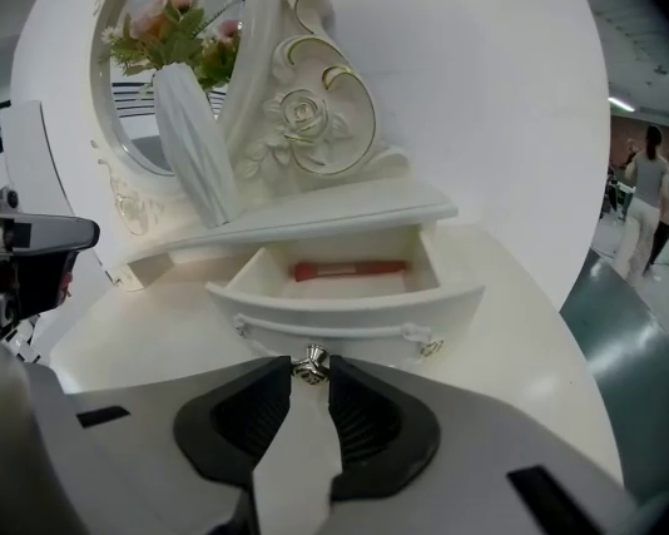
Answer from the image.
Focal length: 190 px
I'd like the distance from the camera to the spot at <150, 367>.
0.156 metres
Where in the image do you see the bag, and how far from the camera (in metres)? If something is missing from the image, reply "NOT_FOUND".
NOT_FOUND
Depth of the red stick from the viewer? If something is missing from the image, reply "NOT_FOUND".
0.198 metres
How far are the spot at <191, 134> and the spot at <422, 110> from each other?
0.285 metres
